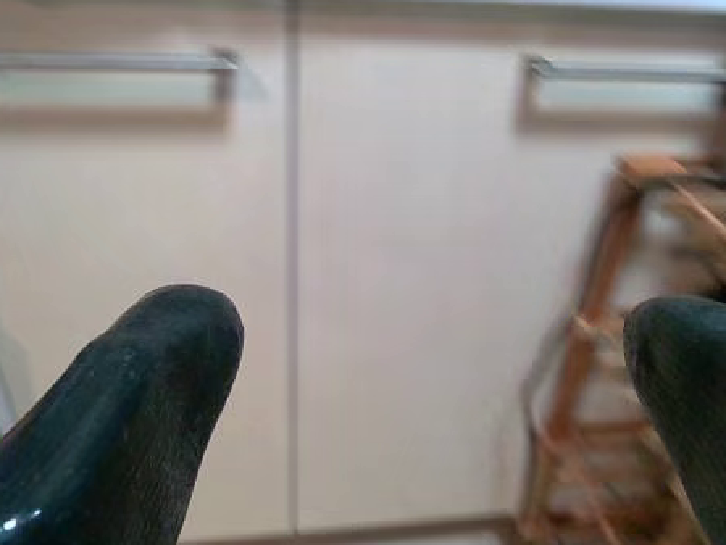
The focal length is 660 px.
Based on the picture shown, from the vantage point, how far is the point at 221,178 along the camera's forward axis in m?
0.574

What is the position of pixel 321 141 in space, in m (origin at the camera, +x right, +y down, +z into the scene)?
(-0.036, -0.112, 0.569)

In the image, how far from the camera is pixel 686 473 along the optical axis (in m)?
0.090

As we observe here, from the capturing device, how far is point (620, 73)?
1.813 ft

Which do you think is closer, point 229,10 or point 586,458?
point 229,10

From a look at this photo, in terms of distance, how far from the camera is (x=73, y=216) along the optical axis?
1.876 ft

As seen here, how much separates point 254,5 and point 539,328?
43.6 centimetres

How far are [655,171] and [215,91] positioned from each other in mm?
388

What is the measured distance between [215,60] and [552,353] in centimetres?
47.0

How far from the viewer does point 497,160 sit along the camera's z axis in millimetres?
597

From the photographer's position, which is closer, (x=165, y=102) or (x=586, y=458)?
(x=165, y=102)

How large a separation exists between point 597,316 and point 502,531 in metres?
0.405

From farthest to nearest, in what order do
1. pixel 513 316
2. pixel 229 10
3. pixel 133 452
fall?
pixel 513 316
pixel 229 10
pixel 133 452

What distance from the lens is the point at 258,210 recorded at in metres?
0.598

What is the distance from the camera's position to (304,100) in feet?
1.790

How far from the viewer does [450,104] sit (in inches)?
22.16

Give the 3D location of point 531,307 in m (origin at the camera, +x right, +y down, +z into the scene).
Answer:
(0.177, 0.037, 0.696)

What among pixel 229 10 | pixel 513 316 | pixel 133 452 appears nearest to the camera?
pixel 133 452

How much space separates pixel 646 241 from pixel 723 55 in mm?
179

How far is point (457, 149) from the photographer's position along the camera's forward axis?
58.7cm

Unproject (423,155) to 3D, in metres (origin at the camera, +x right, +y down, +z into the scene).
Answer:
(0.053, -0.104, 0.588)

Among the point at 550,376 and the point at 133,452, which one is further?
the point at 550,376

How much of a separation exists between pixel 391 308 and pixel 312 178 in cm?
16.9
